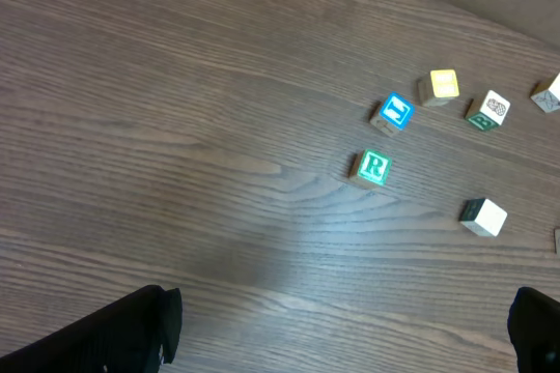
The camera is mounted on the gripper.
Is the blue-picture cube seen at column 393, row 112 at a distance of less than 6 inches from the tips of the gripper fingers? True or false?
false
